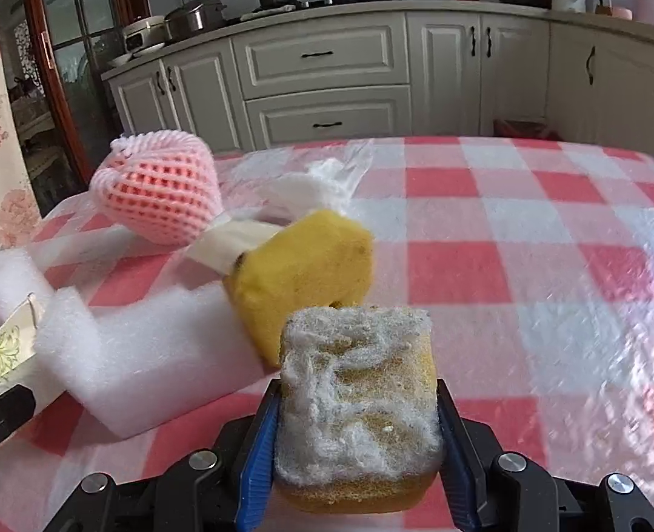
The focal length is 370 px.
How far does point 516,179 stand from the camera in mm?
281

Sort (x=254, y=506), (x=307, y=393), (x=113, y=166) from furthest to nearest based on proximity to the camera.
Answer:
(x=113, y=166)
(x=307, y=393)
(x=254, y=506)

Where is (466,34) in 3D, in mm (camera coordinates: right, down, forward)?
(526, -934, 1207)

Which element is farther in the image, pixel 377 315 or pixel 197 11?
pixel 197 11

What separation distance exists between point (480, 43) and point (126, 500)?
162.5 centimetres

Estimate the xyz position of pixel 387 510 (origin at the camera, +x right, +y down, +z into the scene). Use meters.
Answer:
(0.016, 0.069, 0.089)

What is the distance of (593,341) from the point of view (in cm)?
14.9

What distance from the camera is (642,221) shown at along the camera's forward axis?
0.712ft

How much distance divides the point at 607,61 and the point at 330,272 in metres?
1.13

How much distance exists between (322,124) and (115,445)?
1615 millimetres

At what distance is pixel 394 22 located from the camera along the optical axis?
1245 millimetres

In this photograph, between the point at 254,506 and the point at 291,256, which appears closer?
the point at 254,506

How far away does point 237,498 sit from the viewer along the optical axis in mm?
64

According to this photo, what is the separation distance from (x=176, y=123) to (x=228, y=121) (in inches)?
11.85

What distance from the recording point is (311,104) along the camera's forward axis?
154.0cm

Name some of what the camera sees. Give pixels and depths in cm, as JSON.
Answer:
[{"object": "worn yellow sponge", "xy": [356, 414], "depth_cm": 9.4}, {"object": "checked tablecloth", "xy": [565, 286], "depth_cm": 18.1}]

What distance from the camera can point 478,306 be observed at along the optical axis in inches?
7.16

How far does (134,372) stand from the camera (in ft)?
0.45
